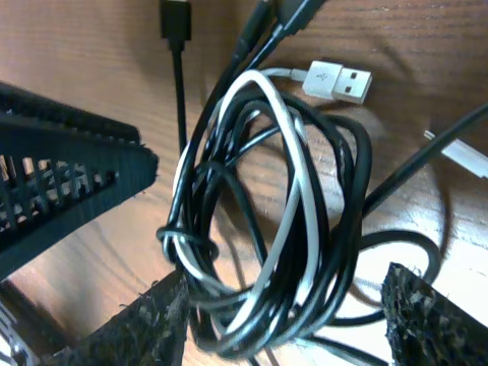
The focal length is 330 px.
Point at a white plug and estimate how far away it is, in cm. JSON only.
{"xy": [333, 81], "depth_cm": 13.7}
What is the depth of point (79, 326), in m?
0.34
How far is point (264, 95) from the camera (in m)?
0.13
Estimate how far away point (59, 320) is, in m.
0.37
